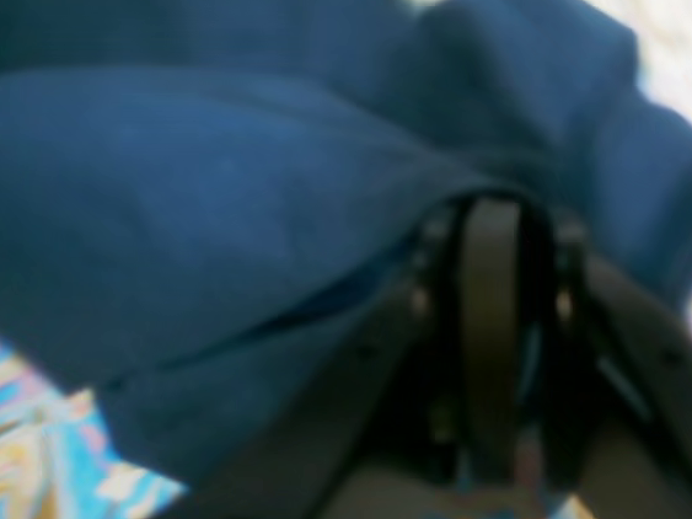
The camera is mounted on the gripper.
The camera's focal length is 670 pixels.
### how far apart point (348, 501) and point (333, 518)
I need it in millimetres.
4 millimetres.

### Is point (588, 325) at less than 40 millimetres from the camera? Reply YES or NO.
NO.

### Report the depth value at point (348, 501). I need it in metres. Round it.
0.07 metres.

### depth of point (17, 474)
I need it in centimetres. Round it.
29 centimetres.

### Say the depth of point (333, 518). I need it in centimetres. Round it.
7 centimetres.

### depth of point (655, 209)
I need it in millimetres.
165 millimetres.

